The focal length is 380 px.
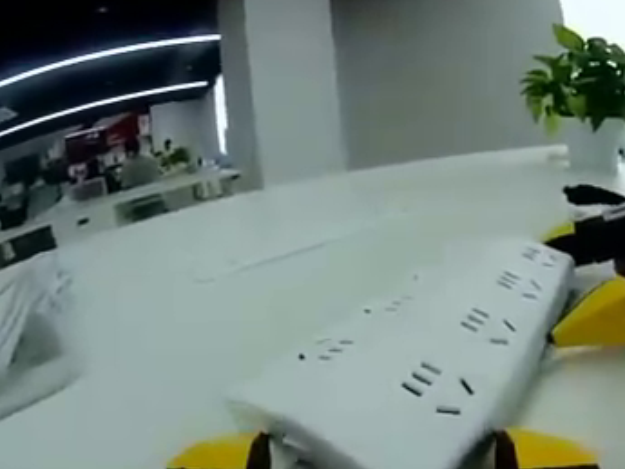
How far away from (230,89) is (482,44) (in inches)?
73.00

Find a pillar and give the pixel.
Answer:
(274, 57)

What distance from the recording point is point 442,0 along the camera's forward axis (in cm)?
237.6

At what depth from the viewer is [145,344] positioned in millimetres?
232

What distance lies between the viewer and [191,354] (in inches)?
8.46

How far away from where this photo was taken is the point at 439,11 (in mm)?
2440

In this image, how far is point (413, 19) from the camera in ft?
8.736

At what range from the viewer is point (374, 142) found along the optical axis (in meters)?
3.434

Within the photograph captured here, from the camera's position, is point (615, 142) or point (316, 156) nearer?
point (615, 142)

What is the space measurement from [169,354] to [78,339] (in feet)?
0.321

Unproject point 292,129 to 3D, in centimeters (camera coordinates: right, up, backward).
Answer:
(-15.4, 74.5, -266.6)

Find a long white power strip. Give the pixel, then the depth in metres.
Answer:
(435,346), 0.120 metres

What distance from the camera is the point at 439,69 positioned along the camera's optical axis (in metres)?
2.596

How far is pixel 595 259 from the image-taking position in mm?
209

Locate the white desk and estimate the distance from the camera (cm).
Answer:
(140,402), 17.0 cm

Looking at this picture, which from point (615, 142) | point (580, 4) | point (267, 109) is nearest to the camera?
point (615, 142)

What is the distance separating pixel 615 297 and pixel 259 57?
2710mm

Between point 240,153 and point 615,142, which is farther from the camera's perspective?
point 240,153

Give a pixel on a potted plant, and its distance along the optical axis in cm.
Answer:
[595, 86], 63.5 cm

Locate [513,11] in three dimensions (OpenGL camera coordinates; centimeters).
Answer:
(123.3, 149.2, -194.2)

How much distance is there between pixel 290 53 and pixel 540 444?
111.99 inches
